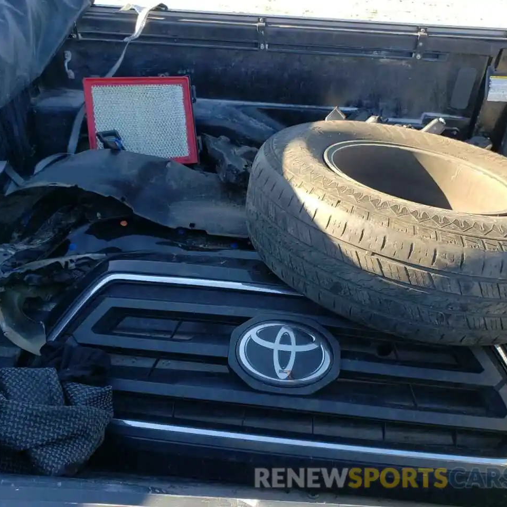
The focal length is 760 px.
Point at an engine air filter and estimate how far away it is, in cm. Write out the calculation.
Position in the image: (143, 114)
Edges: (83, 91), (194, 133)
Size in pixels = sqrt((194 - 83)^2 + (133 - 91)^2) = 119 px
Real size: about 30.5 cm
Distance = focal length * real size / size in pixels = 760 * 30.5 / 119 = 194.8 cm
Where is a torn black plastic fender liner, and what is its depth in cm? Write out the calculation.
Position in the image: (153, 190)
Edges: (49, 166), (244, 212)
Size in pixels = sqrt((244 - 49)^2 + (212 - 166)^2) = 200 px
Real size: about 45.6 cm
Distance = focal length * real size / size in pixels = 760 * 45.6 / 200 = 173.3 cm
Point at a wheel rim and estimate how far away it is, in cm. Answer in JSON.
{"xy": [424, 177], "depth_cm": 164.1}
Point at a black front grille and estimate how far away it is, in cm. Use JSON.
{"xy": [339, 413], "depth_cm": 127.7}
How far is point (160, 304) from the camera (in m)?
1.421
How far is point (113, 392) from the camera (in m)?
1.309
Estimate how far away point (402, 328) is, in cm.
134.6
